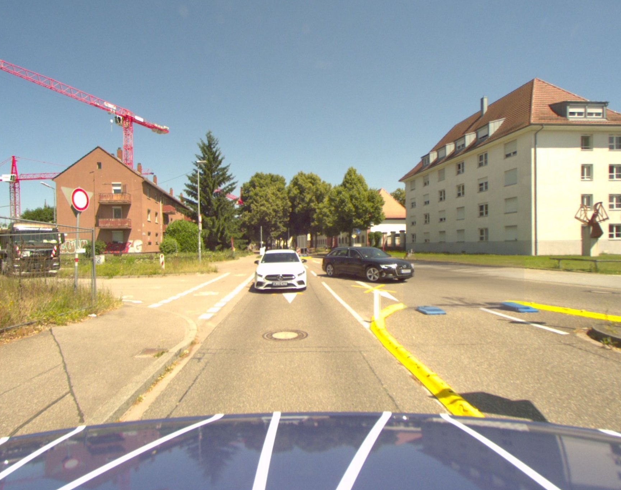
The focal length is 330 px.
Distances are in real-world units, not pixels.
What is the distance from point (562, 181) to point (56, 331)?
3789 centimetres

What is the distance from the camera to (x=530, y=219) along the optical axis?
31.6 metres

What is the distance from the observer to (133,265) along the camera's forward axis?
19285 millimetres

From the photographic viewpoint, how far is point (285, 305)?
9125 millimetres

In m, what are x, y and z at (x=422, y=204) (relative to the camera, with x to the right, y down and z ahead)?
(15.84, -5.86, 49.53)

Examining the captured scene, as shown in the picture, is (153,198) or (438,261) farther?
(153,198)

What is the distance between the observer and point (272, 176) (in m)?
74.0

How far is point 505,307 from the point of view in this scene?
768cm

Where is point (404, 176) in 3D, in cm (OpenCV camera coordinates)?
(1436, -1072, 5346)

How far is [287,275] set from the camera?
10.8 meters

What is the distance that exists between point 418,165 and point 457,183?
12065 millimetres

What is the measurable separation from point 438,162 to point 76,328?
44677 mm

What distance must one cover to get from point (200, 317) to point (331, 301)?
3788 millimetres

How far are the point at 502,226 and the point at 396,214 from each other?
37257 millimetres

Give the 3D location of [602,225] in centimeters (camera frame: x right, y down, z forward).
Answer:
(2243, -145, 2800)

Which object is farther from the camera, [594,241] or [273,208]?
[273,208]

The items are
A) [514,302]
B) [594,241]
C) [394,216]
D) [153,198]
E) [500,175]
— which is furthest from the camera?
[394,216]

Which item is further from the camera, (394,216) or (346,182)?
(394,216)

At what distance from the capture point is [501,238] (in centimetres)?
3486

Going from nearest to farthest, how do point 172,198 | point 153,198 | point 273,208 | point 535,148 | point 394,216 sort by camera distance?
1. point 535,148
2. point 153,198
3. point 172,198
4. point 273,208
5. point 394,216

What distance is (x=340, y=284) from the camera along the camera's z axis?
1360 cm

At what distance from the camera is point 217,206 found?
151ft

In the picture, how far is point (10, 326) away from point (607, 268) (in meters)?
24.4
